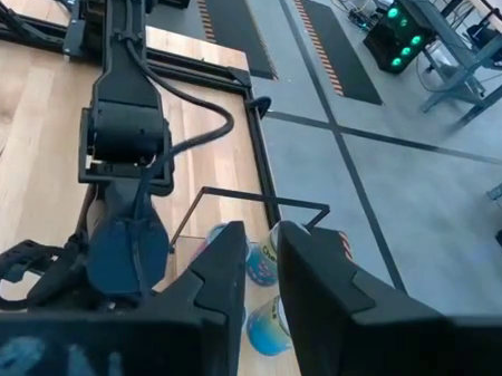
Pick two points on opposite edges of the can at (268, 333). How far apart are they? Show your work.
Physical span ≈ 6.9 cm
Endpoints: (261, 305), (274, 355)
Span in pixels = √((274 - 261)² + (355 - 305)²) = 52 px
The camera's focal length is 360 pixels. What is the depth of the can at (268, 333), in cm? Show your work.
Depth = focal length × physical span / span in pixels = 360 × 6.9 / 52 = 47.8 cm
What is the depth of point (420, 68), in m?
3.565
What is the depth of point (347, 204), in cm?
211.1
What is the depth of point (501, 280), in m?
2.215
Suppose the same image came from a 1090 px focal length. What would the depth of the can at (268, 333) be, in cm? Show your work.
Depth = focal length × physical span / span in pixels = 1090 × 6.9 / 52 = 144.6 cm
